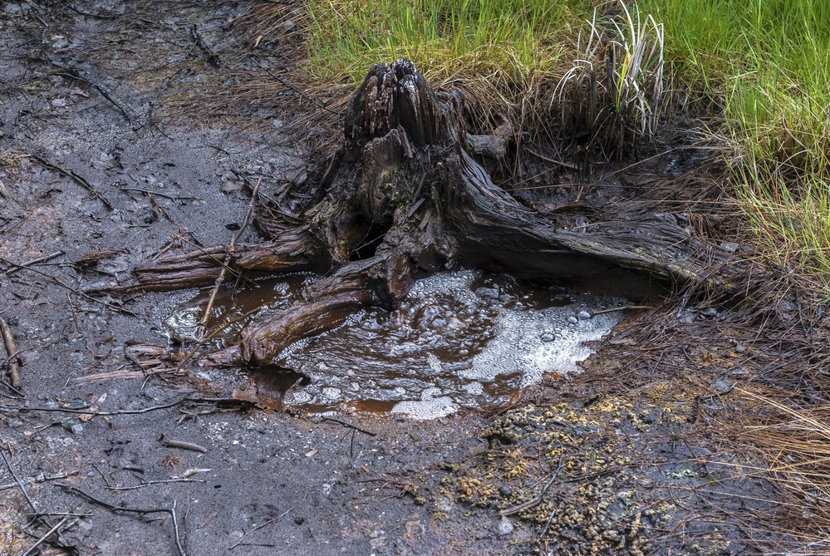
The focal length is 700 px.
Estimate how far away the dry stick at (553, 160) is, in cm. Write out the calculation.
Opposite edges: (523, 148), (580, 170)
True span ≈ 38.7 cm
Span in pixels = √((580 - 523)² + (170 - 148)²) = 61 px
Depth = focal length · true span / span in pixels = 700 · 38.7 / 61 = 444.1 cm
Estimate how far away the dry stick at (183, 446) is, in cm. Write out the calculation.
Opposite edges: (163, 441), (207, 450)
True span ≈ 17.6 cm
Span in pixels = √((207 - 163)² + (450 - 441)²) = 45 px
Depth = focal length · true span / span in pixels = 700 · 17.6 / 45 = 273.8 cm
